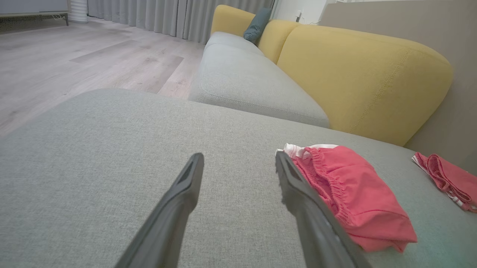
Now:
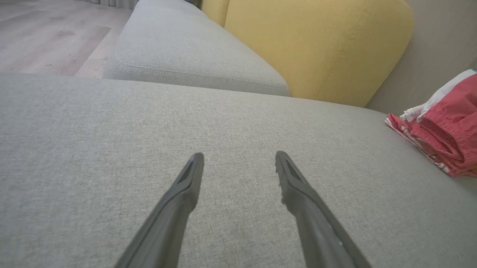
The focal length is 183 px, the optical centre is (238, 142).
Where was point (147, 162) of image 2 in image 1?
[236, 151]
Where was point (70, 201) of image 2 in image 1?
[206, 161]
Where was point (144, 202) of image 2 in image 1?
[237, 168]
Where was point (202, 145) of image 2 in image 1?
[264, 149]
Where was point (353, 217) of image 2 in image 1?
hidden
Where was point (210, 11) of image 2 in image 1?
[266, 49]
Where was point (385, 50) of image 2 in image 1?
[421, 97]
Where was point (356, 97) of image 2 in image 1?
[393, 136]
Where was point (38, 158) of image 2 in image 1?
[188, 140]
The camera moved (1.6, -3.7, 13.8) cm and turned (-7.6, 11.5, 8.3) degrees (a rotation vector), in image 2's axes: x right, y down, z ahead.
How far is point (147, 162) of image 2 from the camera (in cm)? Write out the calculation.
Match in image 1: (236, 151)
Lens distortion: small
Corrected for the turn = (236, 151) rotated by (7.6, -11.5, -8.3) degrees = (198, 130)
Disparity in x = 198 - 147 = 51 px
Pixels from centre = 198 - 238 = -40 px
Depth = (focal length × move right - pixels from centre × move ahead) / disparity = (183 × 1.6 - (-40) × 13.8) / 51 = (292.8 - (-552)) / 51 = 844.8 / 51 = 16.6 cm
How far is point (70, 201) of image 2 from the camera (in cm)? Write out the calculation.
Match in image 1: (206, 161)
Lens distortion: too large to triangulate
Estimated depth ≈ 11.8 cm
